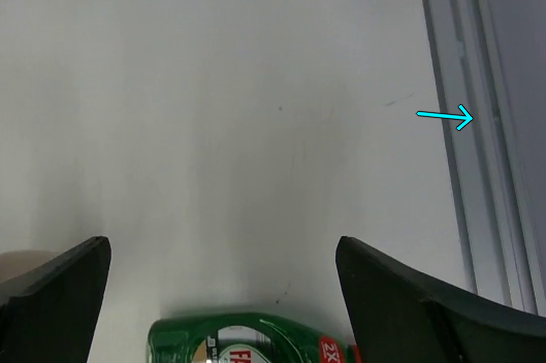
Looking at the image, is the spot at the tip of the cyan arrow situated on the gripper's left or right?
right
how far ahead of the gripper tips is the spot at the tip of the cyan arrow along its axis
around 24.4 cm
